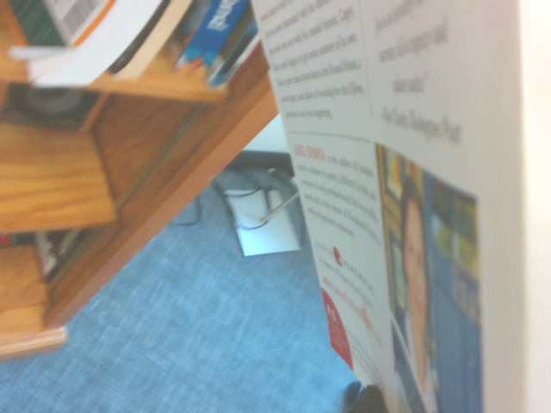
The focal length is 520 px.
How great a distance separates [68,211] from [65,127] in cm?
14.5

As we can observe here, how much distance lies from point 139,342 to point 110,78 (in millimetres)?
913

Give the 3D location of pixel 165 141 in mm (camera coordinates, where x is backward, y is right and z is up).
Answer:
(-695, -147, 80)

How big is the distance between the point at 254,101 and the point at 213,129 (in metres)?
0.091

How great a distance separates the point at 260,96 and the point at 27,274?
0.778 metres

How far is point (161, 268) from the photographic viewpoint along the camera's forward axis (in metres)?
1.382

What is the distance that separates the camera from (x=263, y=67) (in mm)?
522

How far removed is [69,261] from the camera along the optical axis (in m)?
0.983

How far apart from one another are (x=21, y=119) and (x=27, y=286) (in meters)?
0.419

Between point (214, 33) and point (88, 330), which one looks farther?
point (88, 330)

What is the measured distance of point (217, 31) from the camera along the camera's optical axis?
0.508m

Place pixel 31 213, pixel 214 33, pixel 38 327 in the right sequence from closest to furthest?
1. pixel 214 33
2. pixel 31 213
3. pixel 38 327

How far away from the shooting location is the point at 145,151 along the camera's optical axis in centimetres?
74.5

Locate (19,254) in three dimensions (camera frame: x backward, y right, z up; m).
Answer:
(-1.068, -0.521, -0.107)

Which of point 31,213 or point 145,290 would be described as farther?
point 145,290

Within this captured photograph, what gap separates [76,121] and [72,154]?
0.052 metres

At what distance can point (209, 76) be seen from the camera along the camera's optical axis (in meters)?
0.550

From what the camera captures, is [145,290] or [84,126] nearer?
[84,126]

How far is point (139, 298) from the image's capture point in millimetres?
1307

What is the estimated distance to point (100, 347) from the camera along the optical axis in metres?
1.200

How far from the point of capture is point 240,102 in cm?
53.4

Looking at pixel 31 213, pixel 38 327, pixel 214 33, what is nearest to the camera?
pixel 214 33

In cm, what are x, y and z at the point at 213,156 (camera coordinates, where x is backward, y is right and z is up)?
(-58.2, -7.0, 5.0)
